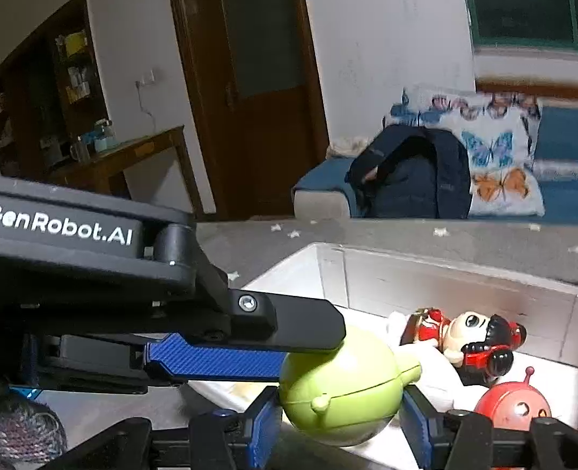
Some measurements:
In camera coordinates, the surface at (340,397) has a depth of 11 centimeters.
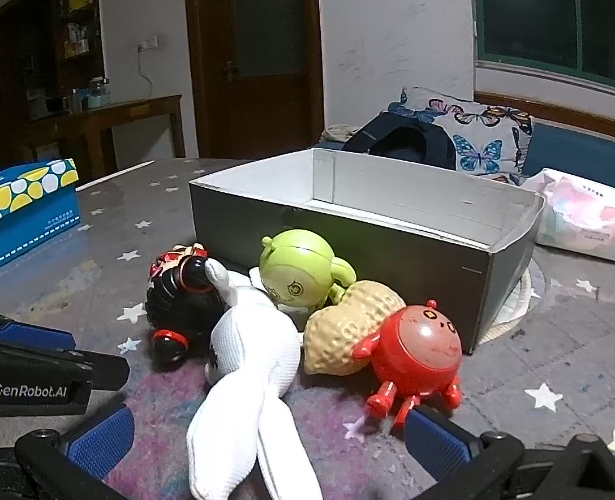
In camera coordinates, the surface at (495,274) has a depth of 23 centimeters.
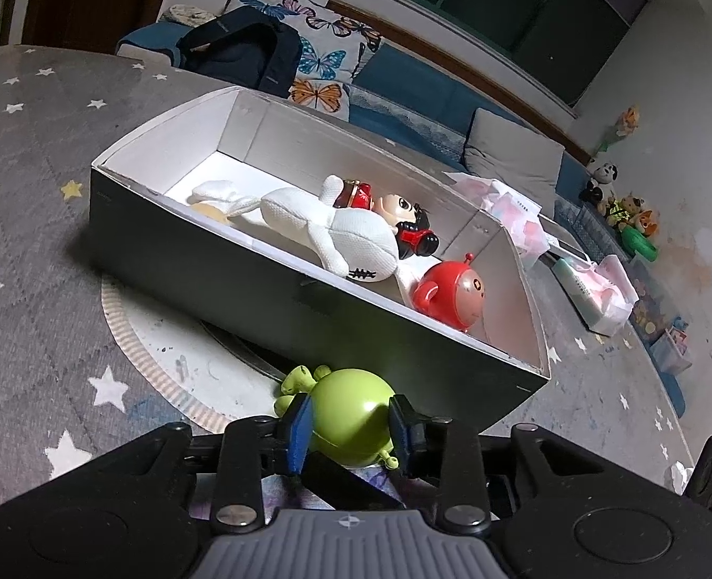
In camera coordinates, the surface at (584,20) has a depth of 202 centimeters.
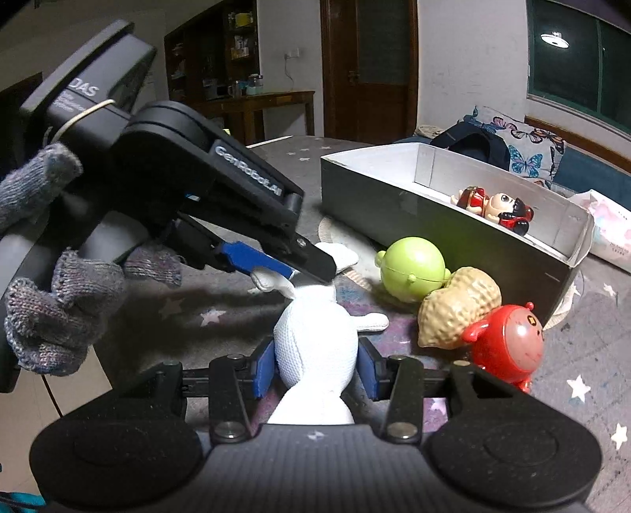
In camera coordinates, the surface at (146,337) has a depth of 20 centimeters.
